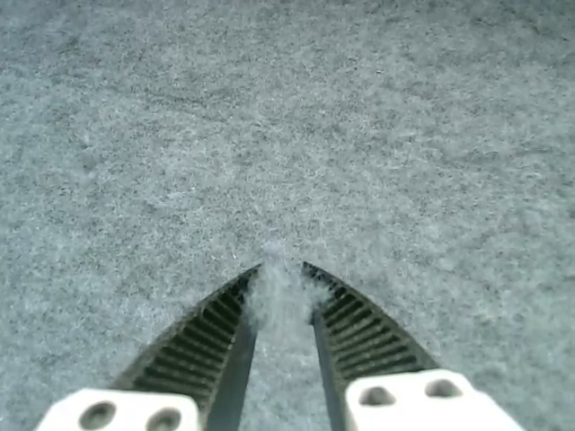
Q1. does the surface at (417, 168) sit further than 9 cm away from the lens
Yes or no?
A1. Yes.

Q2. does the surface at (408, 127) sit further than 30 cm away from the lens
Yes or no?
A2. No.

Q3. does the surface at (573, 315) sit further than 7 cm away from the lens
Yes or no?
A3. Yes.

